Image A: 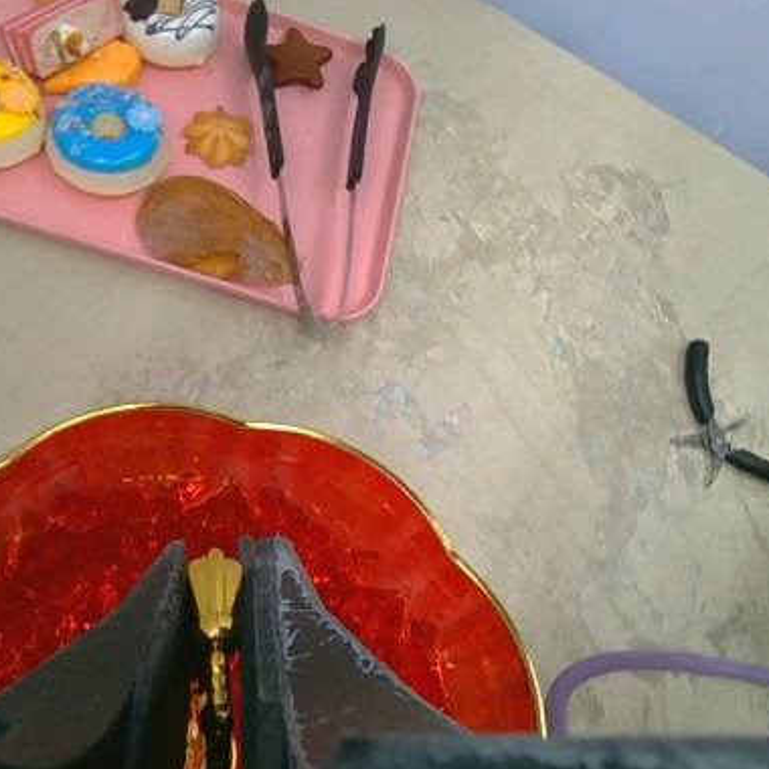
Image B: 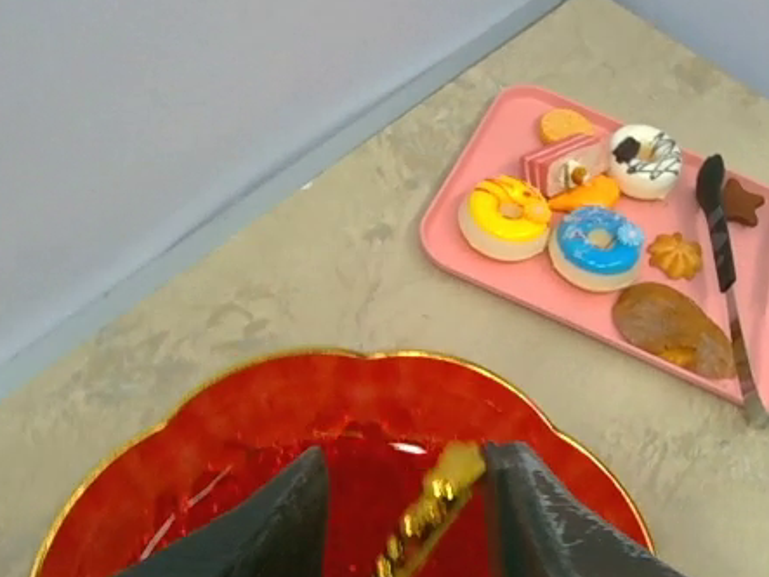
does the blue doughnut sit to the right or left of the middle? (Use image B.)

right

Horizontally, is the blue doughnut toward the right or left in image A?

left

